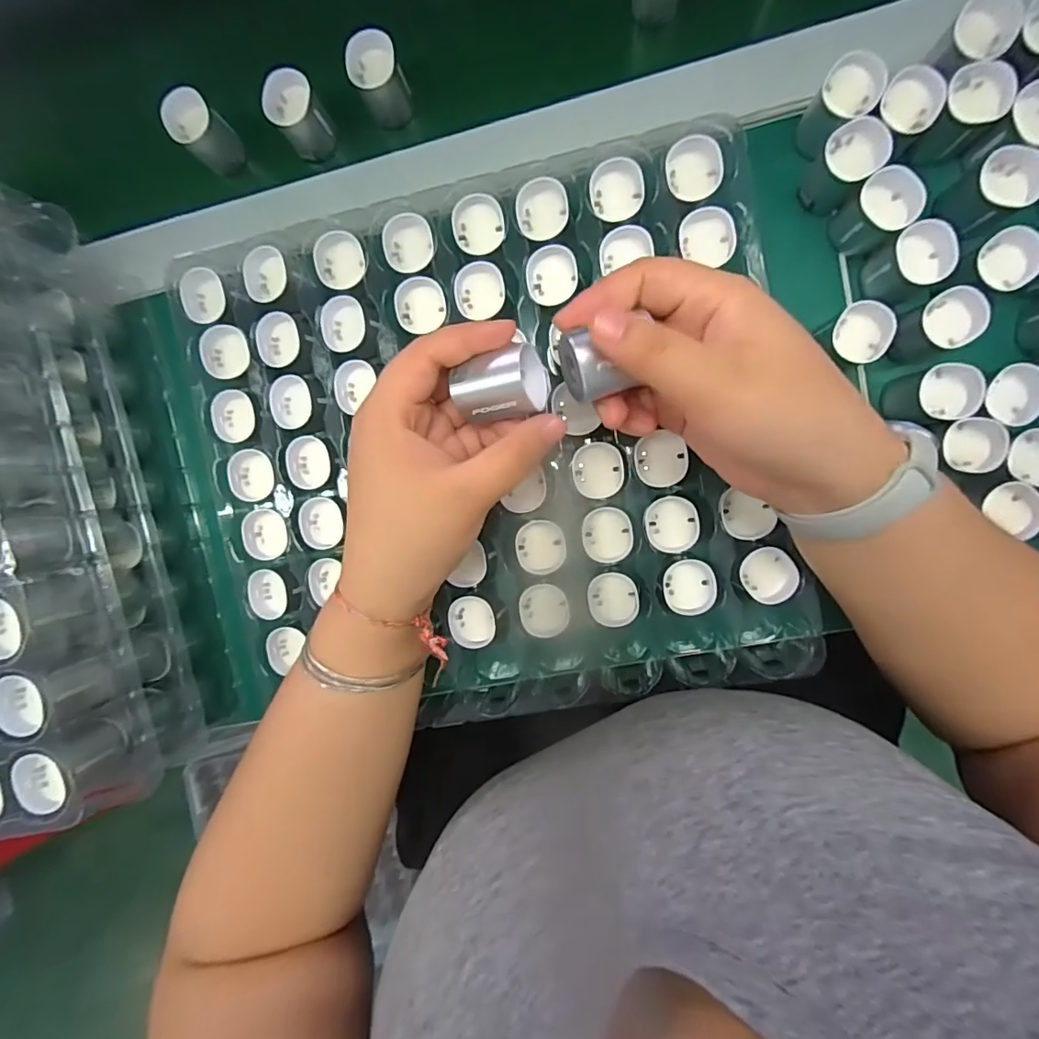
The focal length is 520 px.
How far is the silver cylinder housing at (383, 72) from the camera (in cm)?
31.1
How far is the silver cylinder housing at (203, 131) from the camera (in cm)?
32.7
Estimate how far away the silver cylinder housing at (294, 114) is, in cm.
31.9
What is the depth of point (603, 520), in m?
0.29
